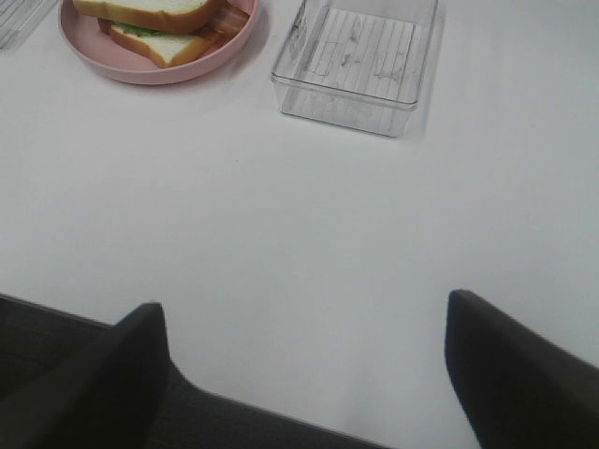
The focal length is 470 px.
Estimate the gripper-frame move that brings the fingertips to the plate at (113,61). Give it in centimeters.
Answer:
left 18.0, up 4.0, forward 40.4
